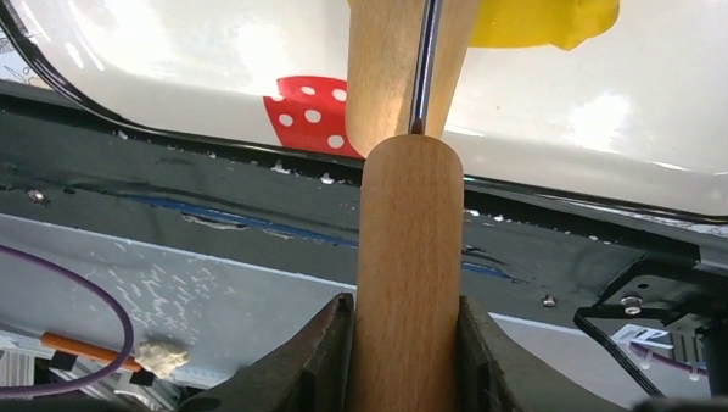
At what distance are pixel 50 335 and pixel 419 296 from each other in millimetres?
666

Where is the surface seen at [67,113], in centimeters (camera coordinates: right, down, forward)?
(-15.8, -4.9, 29.7)

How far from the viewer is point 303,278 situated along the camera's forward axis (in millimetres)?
401

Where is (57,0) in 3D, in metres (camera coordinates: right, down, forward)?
(-0.123, -0.082, 0.226)

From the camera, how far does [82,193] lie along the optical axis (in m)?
0.35

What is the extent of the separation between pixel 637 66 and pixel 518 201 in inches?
4.21

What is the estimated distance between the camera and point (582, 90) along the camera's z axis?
0.698 feet

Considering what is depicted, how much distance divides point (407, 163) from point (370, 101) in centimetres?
5.0

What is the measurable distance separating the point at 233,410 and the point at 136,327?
56.5 centimetres

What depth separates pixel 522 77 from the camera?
0.21 m

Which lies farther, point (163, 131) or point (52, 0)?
point (163, 131)

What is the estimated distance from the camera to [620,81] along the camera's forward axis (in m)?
0.20

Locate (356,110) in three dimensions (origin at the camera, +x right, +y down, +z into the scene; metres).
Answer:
(-0.002, -0.032, 0.181)

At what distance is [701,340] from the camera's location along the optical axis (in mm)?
336

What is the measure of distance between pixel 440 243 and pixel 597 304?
27.8 centimetres

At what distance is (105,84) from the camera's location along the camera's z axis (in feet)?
0.86

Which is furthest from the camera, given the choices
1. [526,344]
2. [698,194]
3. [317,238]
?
[526,344]

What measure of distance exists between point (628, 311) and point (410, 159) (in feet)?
0.91

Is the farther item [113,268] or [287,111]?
[113,268]

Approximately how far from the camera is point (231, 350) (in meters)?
0.59

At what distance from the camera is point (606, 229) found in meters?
0.29

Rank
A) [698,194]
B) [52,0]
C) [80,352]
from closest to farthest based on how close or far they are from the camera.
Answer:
1. [52,0]
2. [698,194]
3. [80,352]

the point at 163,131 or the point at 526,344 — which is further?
the point at 526,344
